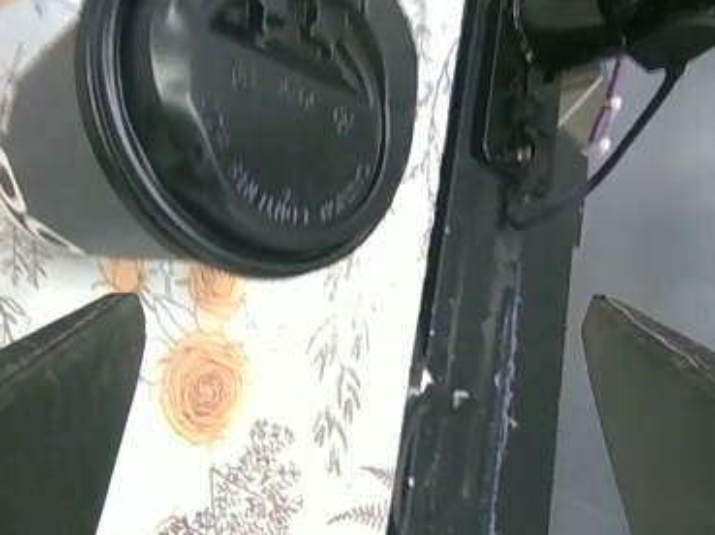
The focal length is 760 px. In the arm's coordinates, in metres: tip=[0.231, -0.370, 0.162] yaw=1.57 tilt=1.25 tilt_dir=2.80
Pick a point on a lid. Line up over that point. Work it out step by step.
Lid: at (272, 84)
Where the gripper would land: (66, 346)
Offset right in the image ≈ -0.010 m (as if seen from straight overhead; perspective puts the point's pixel right of the landing spot)
Offset up in the image ≈ 0.050 m
Image right, in the arm's axes = (cos(yaw), sin(yaw)) = (cos(1.57), sin(1.57)) = (0.001, 1.000)
Image up, in the arm's axes = (-sin(yaw), cos(yaw)) = (-1.000, 0.001)
Move = offset right · image right + offset up · image up = -0.010 · (0.001, 1.000) + 0.050 · (-1.000, 0.001) = (-0.050, -0.010) m
Target = tip + move = (0.231, -0.370) + (-0.050, -0.010) = (0.181, -0.380) m
Distance to move = √((-0.050)² + (-0.010)²) = 0.051 m
Lined up to begin with (within 0.02 m)? 0.051 ≥ 0.02, so no
